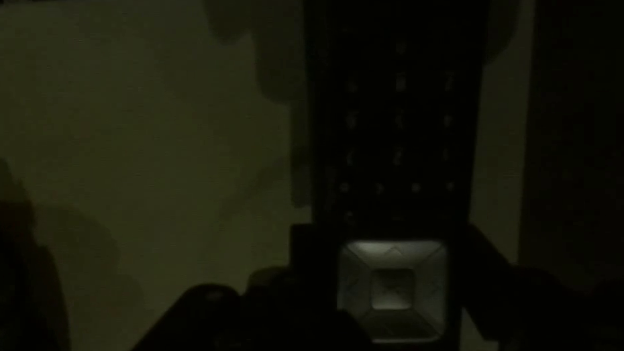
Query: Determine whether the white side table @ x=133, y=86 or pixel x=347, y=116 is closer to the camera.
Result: pixel x=347, y=116
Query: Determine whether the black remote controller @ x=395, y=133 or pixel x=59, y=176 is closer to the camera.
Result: black remote controller @ x=395, y=133
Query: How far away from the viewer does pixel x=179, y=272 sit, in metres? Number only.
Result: 0.175
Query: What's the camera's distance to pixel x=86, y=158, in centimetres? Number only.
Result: 15.7
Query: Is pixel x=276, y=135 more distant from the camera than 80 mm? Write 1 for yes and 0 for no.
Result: 1
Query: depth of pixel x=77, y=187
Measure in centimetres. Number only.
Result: 16.0
